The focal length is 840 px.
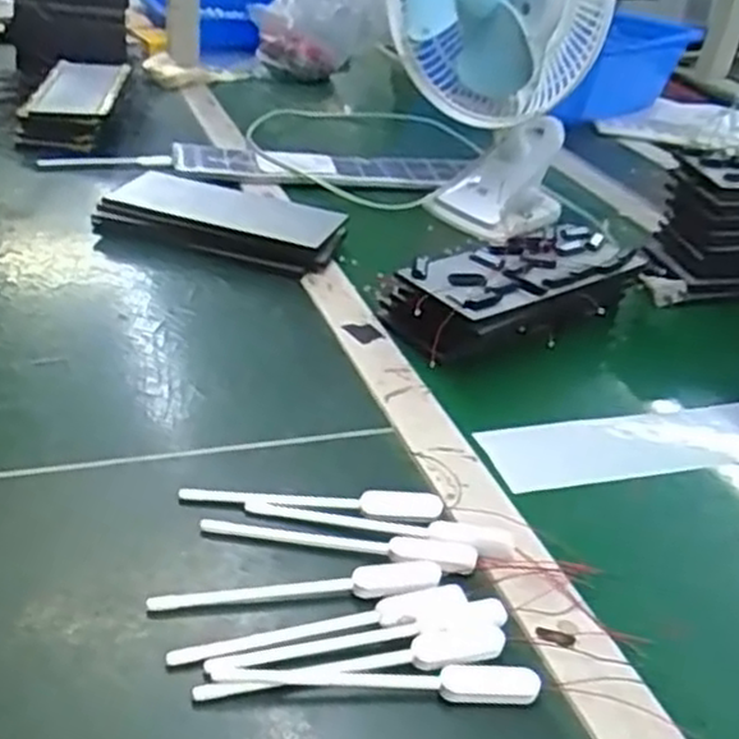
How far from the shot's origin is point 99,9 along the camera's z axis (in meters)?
1.082

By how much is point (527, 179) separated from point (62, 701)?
67.8 cm

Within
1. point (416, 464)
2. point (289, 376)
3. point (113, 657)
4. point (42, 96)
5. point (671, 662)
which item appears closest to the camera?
point (113, 657)

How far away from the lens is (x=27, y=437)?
1.604 feet

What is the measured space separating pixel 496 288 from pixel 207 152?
406 millimetres

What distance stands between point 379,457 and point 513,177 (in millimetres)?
440

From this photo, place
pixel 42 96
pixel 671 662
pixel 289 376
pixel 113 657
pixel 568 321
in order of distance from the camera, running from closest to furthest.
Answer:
pixel 113 657 < pixel 671 662 < pixel 289 376 < pixel 568 321 < pixel 42 96

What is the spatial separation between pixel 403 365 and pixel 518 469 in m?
0.107

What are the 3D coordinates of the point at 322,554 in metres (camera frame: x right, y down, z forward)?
(-0.025, 0.097, 0.434)

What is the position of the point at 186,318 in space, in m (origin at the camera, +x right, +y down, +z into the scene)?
(-0.139, -0.038, 0.633)

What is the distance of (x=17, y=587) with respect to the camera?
1.292ft

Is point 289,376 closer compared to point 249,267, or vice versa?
point 289,376

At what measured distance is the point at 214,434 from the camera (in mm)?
512

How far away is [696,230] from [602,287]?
11.3 centimetres

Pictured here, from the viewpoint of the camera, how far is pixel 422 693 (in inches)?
14.56

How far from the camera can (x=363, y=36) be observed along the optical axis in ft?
4.234

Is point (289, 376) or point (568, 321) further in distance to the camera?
point (568, 321)

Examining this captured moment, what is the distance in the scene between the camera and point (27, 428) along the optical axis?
0.494 meters

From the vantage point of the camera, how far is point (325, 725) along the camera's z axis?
35.6 centimetres

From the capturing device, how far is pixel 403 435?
21.05 inches

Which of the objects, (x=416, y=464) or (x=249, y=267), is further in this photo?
(x=249, y=267)

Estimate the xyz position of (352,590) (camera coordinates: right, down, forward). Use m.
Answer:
(-0.009, 0.109, 0.409)

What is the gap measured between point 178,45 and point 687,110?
684mm
